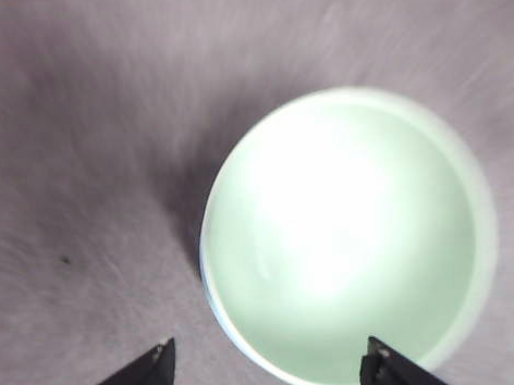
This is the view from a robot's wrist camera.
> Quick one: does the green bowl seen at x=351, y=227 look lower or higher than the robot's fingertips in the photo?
higher
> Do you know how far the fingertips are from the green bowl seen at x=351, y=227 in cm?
18.6 cm
